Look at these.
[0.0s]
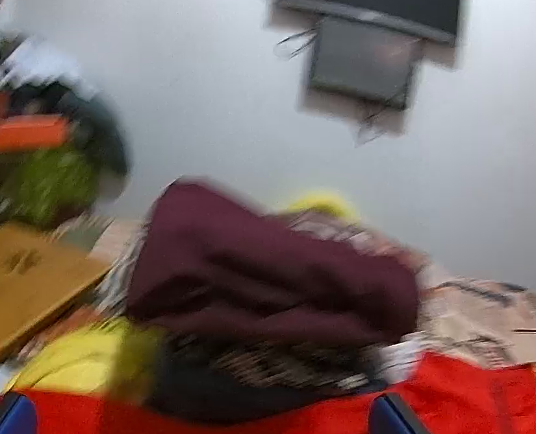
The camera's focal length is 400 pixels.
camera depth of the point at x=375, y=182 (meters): 1.53
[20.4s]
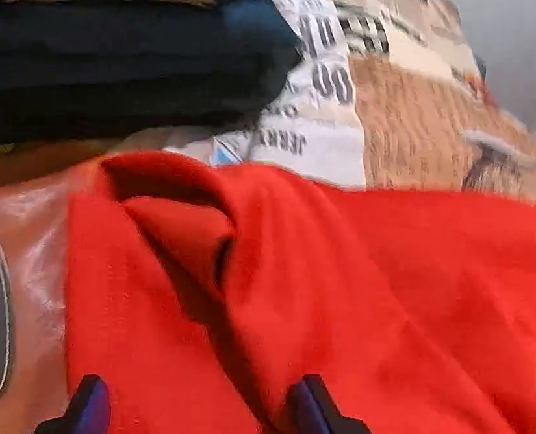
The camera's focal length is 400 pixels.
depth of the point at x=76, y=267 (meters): 0.13
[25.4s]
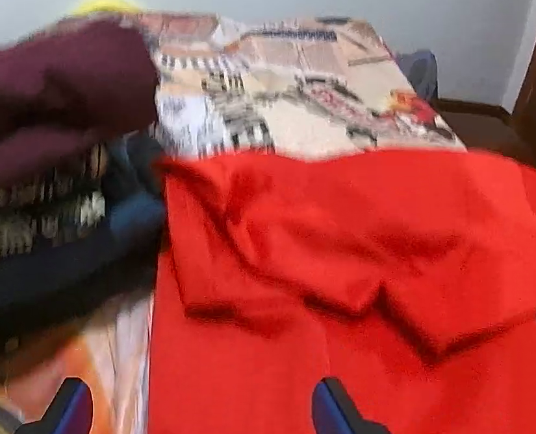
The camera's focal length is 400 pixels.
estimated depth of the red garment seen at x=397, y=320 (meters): 0.26
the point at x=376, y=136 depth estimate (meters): 0.43
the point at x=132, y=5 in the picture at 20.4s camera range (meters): 0.16
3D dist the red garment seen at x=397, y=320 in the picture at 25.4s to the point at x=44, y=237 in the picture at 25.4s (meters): 0.25
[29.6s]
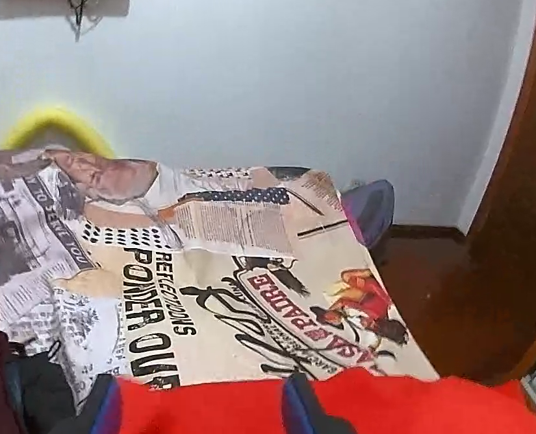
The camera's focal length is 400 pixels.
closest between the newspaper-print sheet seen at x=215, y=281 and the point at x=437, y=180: newspaper-print sheet seen at x=215, y=281
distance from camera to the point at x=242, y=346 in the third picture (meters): 0.25
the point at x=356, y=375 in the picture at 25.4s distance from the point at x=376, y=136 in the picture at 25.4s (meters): 0.28
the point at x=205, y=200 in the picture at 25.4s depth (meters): 0.30
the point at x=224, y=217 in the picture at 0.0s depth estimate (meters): 0.35
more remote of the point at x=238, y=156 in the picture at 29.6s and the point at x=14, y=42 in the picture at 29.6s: point at x=238, y=156 in the picture at 29.6s
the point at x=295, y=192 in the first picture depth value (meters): 1.59
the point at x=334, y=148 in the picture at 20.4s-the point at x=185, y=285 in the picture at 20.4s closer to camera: point at x=185, y=285 in the picture at 20.4s
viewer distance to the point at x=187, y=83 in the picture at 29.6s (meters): 1.27
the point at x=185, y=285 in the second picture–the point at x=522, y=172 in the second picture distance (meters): 0.33
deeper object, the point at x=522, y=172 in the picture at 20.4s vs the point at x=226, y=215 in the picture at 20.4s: point at x=522, y=172 in the picture at 20.4s
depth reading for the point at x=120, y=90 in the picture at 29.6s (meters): 1.20
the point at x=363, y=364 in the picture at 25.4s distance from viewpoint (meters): 0.24
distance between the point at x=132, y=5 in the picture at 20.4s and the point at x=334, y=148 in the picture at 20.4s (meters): 0.14
